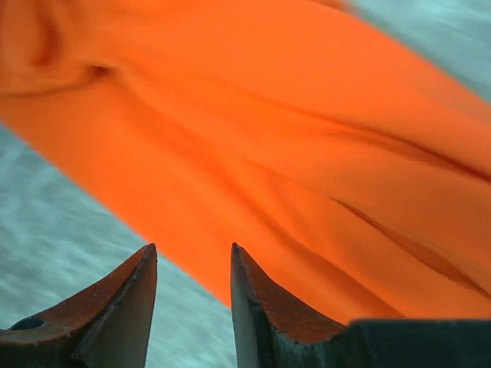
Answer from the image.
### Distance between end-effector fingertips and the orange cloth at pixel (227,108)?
3.7 inches

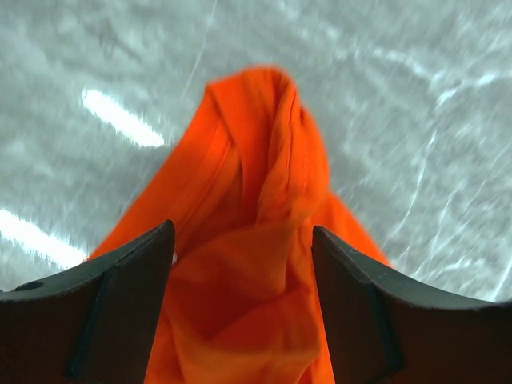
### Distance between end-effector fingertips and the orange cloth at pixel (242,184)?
1.4 inches

